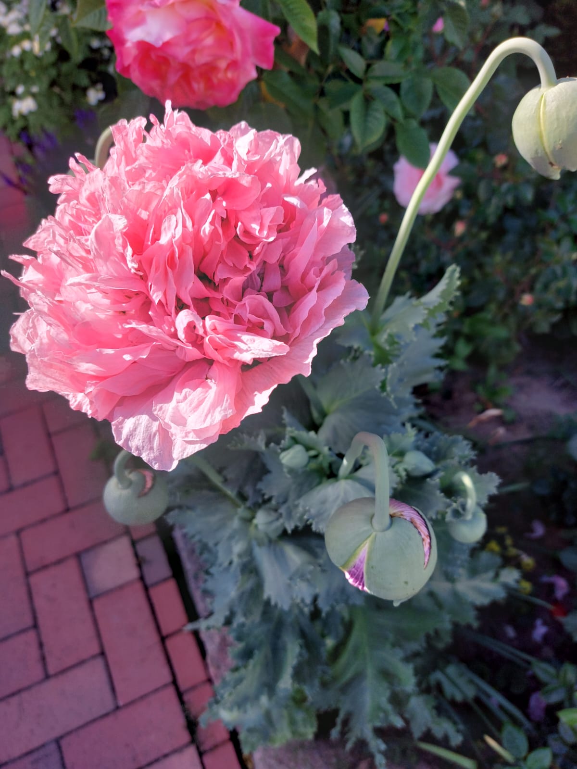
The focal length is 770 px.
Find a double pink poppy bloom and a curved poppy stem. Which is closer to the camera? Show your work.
Double pink poppy bloom: pixel (184, 282), depth ≈ 22.5 cm
Curved poppy stem: pixel (446, 144), depth ≈ 26.1 cm
Depths: 22.5 < 26.1
Closer: double pink poppy bloom
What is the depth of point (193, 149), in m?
0.23
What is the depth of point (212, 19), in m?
0.28
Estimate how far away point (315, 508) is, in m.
0.30
